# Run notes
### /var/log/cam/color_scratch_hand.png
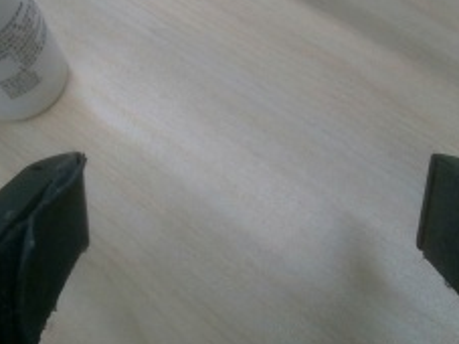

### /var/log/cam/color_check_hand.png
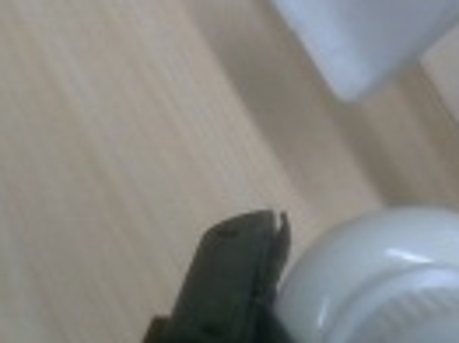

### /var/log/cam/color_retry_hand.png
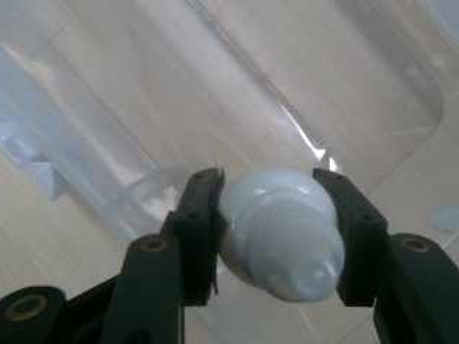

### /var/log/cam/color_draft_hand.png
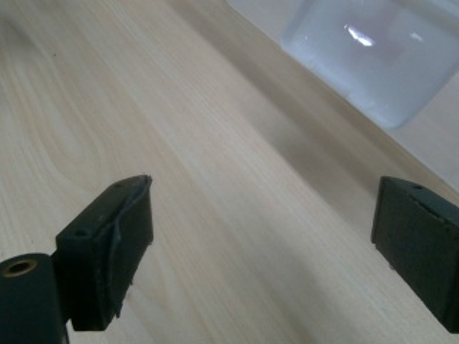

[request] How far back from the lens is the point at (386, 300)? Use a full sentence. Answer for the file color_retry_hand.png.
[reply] Measured from the camera, the point at (386, 300) is 69 mm away.
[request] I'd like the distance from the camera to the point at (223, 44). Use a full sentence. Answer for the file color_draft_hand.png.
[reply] Seen from the camera, the point at (223, 44) lies at a depth of 219 mm.
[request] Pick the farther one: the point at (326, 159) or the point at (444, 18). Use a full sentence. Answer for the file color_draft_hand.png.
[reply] Of the point at (326, 159) and the point at (444, 18), the camera is farther from the point at (326, 159).
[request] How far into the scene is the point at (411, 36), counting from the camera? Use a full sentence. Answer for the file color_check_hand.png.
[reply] Measured from the camera, the point at (411, 36) is 173 mm away.
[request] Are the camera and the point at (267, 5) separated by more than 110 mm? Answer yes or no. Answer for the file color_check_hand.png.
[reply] Yes
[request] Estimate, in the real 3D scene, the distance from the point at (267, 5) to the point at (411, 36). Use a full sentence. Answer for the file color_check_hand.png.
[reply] The point at (267, 5) and the point at (411, 36) are 88 mm apart.
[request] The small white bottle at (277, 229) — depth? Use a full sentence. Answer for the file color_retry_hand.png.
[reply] The small white bottle at (277, 229) lies at roughly 71 mm from the camera.
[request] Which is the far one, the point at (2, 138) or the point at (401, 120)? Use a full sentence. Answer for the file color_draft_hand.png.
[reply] When the point at (2, 138) and the point at (401, 120) are compared by camera distance, the farther is the point at (2, 138).
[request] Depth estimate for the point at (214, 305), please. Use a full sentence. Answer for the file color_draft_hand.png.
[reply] The point at (214, 305) has a depth from the camera of 146 mm.
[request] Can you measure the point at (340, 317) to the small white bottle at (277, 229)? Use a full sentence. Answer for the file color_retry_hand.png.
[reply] A straight line from the point at (340, 317) to the small white bottle at (277, 229) would be 183 mm long.
